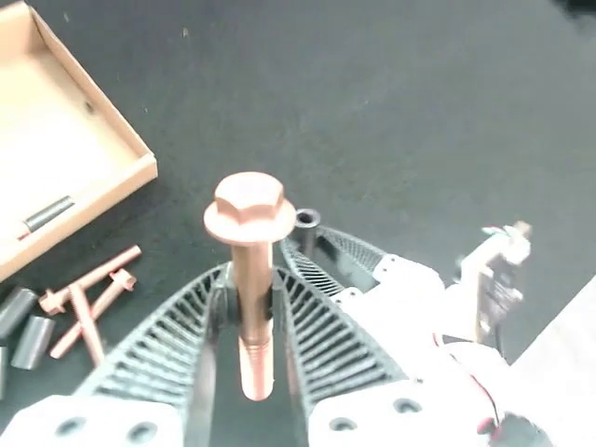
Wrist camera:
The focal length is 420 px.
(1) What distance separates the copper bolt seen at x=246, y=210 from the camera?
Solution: 4.0 inches
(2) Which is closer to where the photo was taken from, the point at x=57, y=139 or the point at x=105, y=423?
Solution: The point at x=105, y=423
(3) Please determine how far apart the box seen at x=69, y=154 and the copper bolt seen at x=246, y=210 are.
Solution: 12.0 inches
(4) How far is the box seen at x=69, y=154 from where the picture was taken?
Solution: 13.7 inches
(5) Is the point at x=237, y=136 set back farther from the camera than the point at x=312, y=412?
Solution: Yes
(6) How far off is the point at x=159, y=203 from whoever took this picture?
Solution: 14.2 inches
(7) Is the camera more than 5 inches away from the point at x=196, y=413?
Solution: No
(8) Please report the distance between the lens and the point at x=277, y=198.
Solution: 4.1 inches
